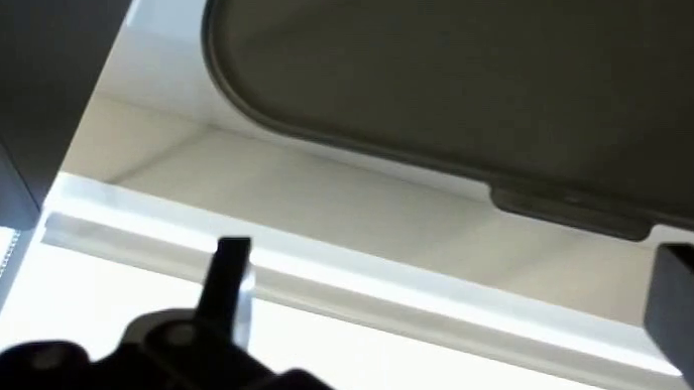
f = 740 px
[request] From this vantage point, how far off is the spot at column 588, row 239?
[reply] 34.3in.
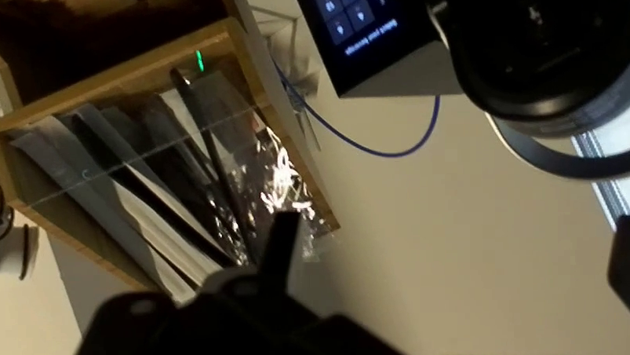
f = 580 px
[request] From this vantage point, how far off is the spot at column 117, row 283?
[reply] 33.5in.
